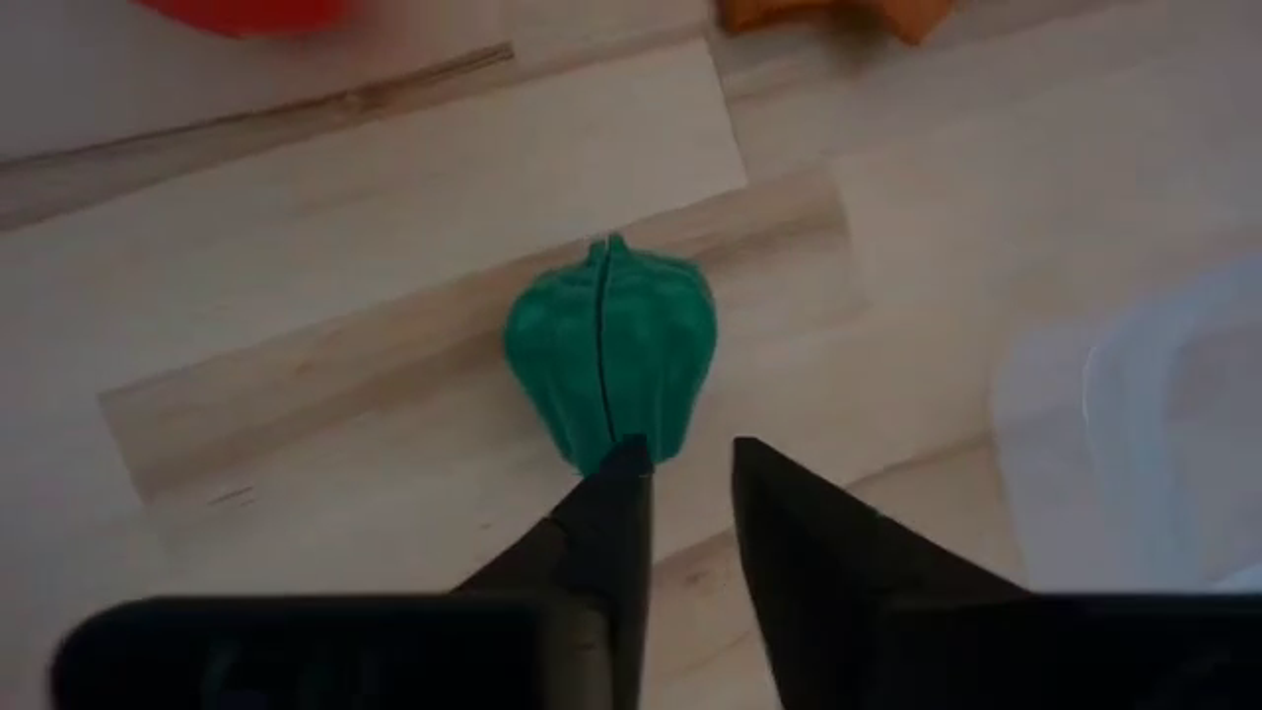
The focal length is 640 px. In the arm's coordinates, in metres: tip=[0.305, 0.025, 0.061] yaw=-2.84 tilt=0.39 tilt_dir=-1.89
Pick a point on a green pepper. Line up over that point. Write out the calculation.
Green pepper: at (608, 369)
Going straight down, the gripper lands at: (613, 420)
Error right in the picture ≈ -0.009 m
Error up in the picture ≈ 0.016 m
Picture right, in the arm's axes = (cos(yaw), sin(yaw)) = (cos(-2.84), sin(-2.84)) = (-0.955, -0.297)
Picture up, in the arm's axes = (-sin(yaw), cos(yaw)) = (0.297, -0.955)
Move = error right × picture right + error up × picture up = -0.009 × (-0.955, -0.297) + 0.016 × (0.297, -0.955) = (0.013, -0.013) m
Target = tip + move = (0.305, 0.025) + (0.013, -0.013) = (0.318, 0.012) m
Length of the move = √(0.013² + (-0.013)²) = 0.018 m
Lined up before the move (within 0.02 m)? 0.018 < 0.02, so yes
